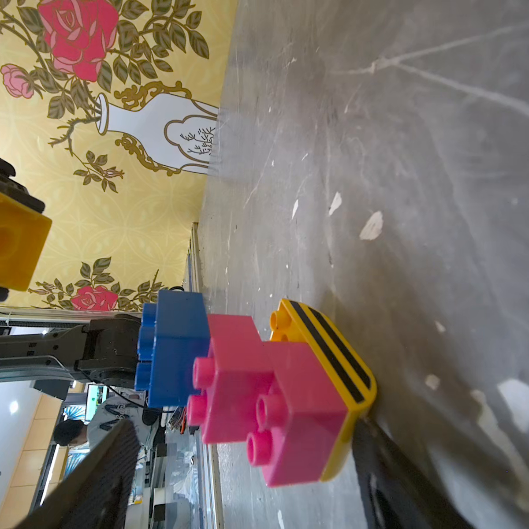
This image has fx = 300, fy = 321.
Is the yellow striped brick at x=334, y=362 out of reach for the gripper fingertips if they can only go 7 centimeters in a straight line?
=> No
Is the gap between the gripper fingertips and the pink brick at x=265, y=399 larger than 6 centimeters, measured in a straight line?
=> No
